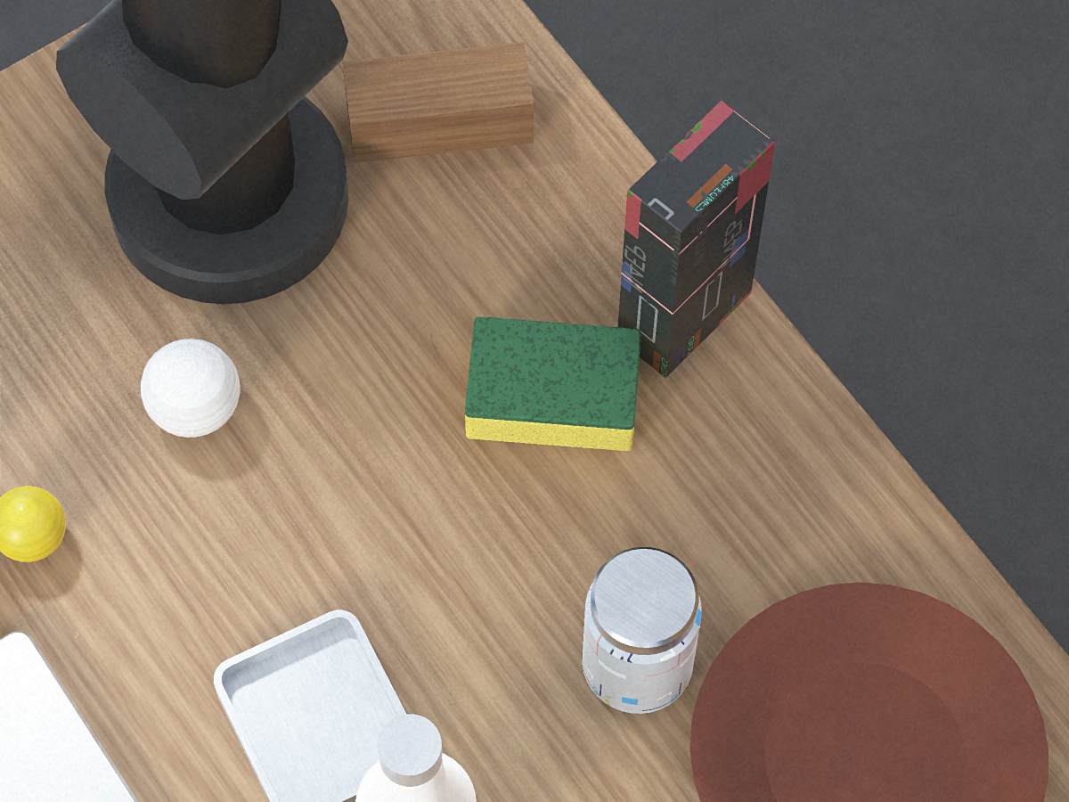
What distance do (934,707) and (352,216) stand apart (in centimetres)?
45.7

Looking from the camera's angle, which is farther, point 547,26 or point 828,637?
point 547,26

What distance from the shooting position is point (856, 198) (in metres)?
2.50

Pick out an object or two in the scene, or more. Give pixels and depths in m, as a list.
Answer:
- jar [640,630]: 1.461 m
- tray [309,708]: 1.548 m

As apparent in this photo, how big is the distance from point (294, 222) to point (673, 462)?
26.4 cm

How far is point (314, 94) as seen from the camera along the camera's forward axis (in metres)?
1.72

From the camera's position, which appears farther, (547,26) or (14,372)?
(547,26)

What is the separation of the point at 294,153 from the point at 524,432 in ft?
0.73

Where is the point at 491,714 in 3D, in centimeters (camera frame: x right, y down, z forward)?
(-2.4, 17.4, 155.0)

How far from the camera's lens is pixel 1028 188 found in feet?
8.22

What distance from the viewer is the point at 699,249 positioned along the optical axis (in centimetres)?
152.7

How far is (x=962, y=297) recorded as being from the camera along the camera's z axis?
2458mm

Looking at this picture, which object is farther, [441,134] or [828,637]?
[441,134]

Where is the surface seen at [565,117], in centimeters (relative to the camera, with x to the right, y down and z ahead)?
(1.9, -17.5, 171.8)

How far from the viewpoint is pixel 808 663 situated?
1557mm

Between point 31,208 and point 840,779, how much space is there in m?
0.59

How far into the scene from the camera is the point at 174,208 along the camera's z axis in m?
1.63

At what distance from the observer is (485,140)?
1.70 m
